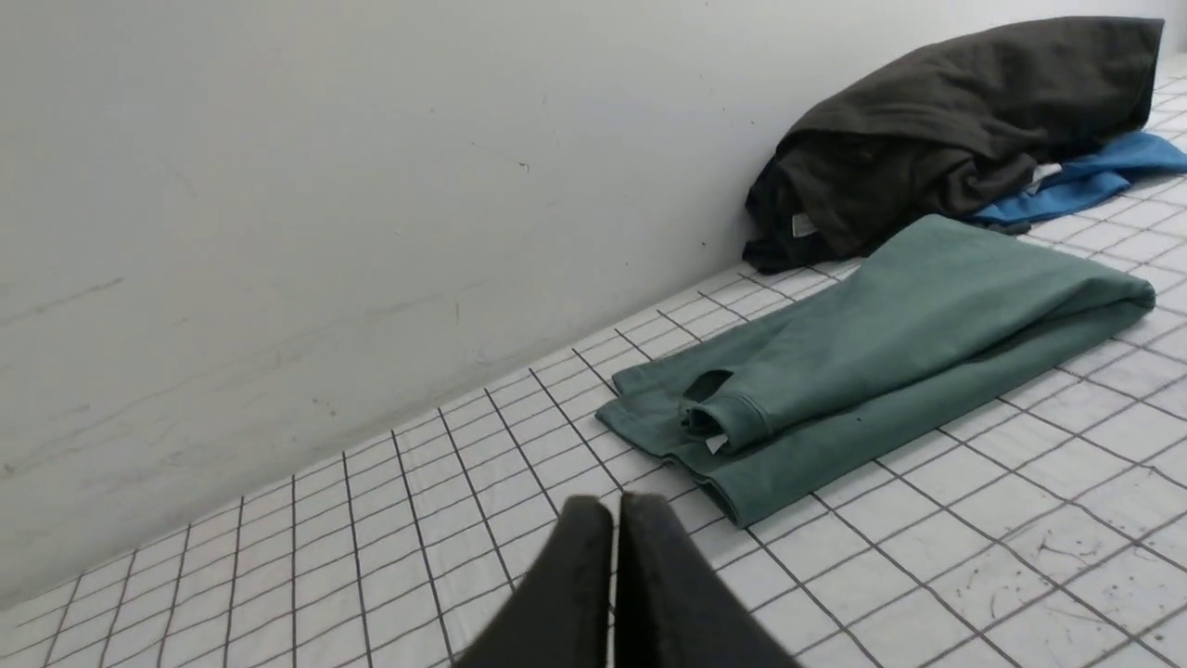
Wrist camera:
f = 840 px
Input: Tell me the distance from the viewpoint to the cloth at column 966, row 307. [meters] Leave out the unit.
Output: 0.566
